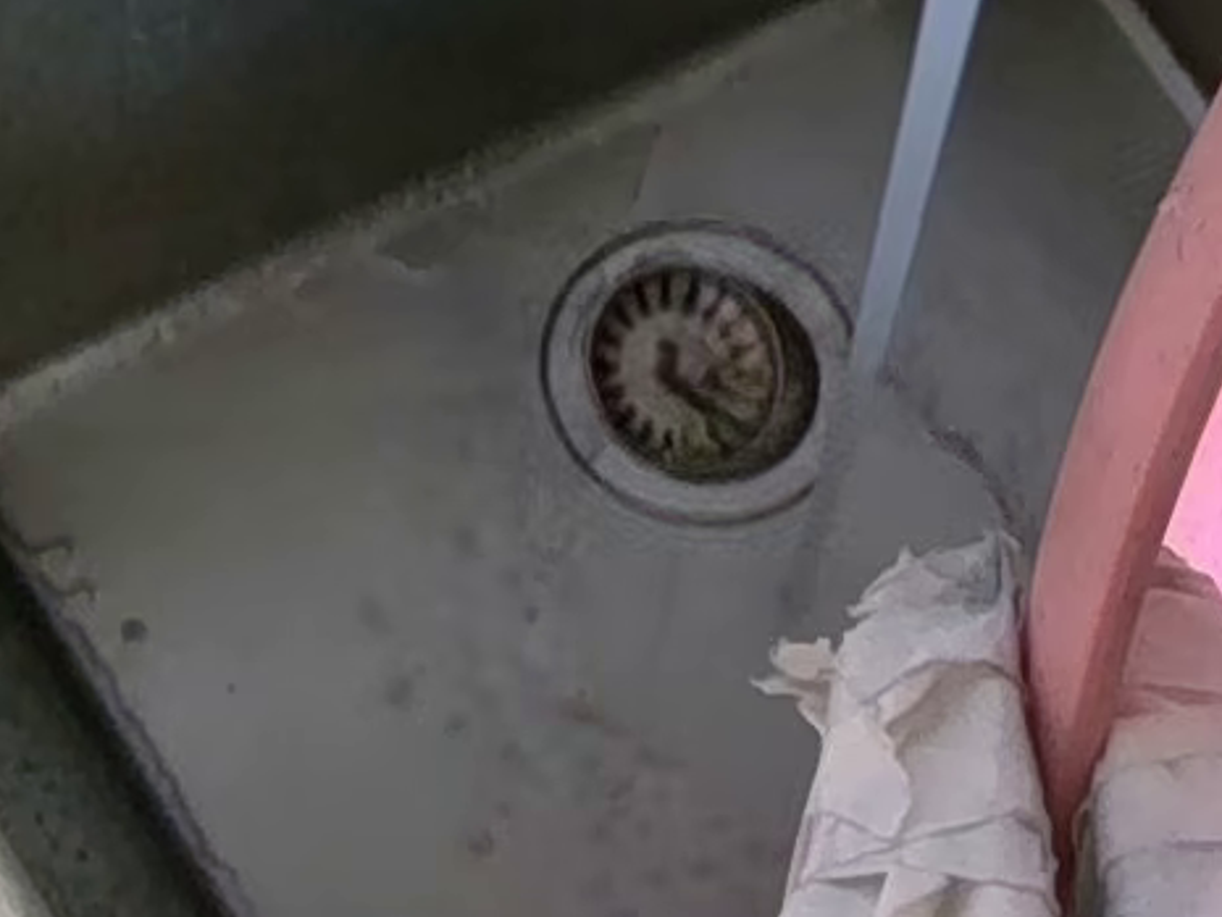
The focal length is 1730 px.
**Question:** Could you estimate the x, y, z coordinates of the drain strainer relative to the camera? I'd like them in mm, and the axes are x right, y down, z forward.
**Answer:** (-56, -127, 611)

